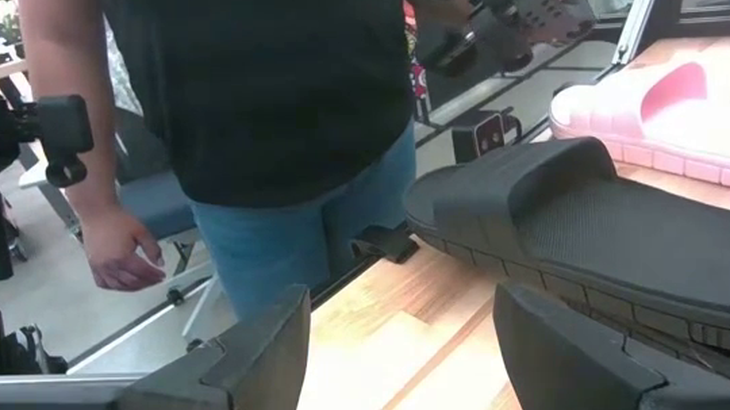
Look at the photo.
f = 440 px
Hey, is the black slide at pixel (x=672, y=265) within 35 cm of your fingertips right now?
Yes

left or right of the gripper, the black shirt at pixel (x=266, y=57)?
Left

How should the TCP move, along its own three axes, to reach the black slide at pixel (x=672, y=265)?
Right: 13.7 cm / down: 3.6 cm / forward: 9.1 cm

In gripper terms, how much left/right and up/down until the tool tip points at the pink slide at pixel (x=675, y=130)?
Right: 25.1 cm / up: 0.1 cm

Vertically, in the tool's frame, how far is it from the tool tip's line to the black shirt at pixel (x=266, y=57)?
Up: 5.7 cm

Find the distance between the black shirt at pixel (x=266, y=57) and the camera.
43.6 cm

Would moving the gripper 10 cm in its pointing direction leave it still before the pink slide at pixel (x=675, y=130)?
Yes

